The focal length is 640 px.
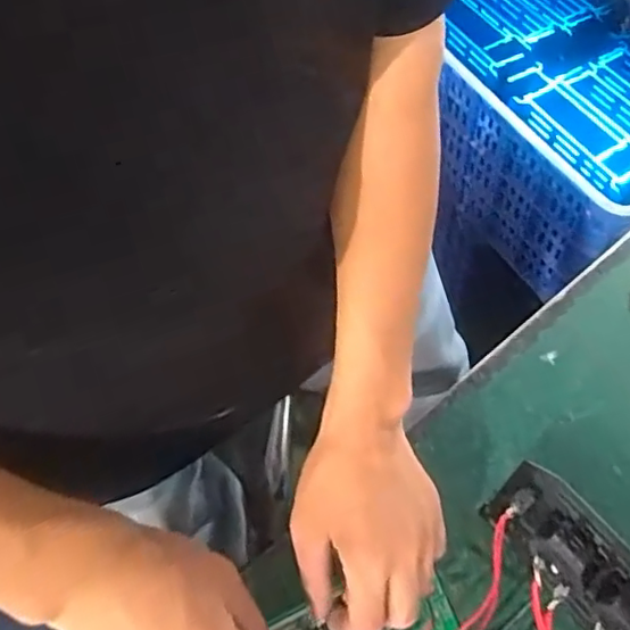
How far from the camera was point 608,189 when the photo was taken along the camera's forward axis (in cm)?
79.1

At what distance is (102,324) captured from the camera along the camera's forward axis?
36.5 cm

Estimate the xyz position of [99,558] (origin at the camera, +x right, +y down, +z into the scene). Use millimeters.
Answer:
(-103, 116, 384)

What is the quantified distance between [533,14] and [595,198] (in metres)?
0.420

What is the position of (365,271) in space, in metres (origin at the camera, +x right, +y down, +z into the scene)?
(0.031, -0.027, 0.375)

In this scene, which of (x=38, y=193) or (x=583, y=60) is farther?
(x=583, y=60)

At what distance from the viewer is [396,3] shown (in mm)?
302

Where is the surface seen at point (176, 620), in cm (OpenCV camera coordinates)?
(-6.4, 14.8, 38.3)

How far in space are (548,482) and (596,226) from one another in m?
0.480

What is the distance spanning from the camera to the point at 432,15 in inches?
11.66

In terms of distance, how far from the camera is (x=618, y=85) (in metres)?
0.896

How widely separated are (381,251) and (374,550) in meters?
0.172

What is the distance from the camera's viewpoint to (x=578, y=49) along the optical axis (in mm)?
942

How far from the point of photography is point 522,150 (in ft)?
2.861

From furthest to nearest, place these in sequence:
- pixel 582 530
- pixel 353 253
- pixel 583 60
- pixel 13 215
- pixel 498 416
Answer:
pixel 583 60
pixel 498 416
pixel 582 530
pixel 353 253
pixel 13 215

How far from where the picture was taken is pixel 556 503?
0.439 meters

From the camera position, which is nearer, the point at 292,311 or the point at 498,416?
the point at 292,311

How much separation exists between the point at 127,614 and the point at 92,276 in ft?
0.568

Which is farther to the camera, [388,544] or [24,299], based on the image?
[388,544]

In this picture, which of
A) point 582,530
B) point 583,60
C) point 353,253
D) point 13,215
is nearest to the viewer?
point 13,215

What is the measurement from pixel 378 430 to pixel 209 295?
13.1 centimetres

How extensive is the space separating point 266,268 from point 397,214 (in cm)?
7.9

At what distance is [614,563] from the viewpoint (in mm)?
418
